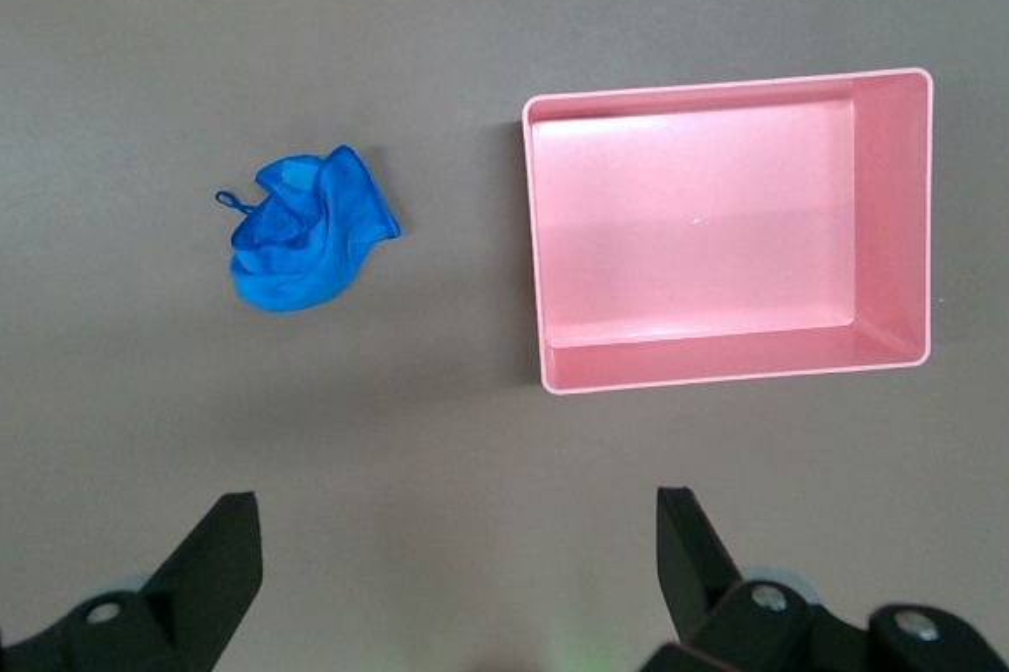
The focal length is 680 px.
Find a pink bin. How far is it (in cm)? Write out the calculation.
Location: (733, 228)
Edge pixels: (534, 246), (929, 217)
Apparent size = sqrt((929 - 534)**2 + (246 - 217)**2) = 396 px
True size ~ 33.1 cm
Distance = focal length * true size / apparent size = 680 * 33.1 / 396 = 56.8 cm
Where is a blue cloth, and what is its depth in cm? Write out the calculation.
Location: (303, 241)
Edge pixels: (229, 270), (376, 189)
Apparent size = sqrt((376 - 229)**2 + (270 - 189)**2) = 168 px
True size ~ 15.3 cm
Distance = focal length * true size / apparent size = 680 * 15.3 / 168 = 61.9 cm
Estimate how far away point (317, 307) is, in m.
0.648
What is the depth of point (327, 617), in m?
0.693
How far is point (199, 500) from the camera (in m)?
0.675
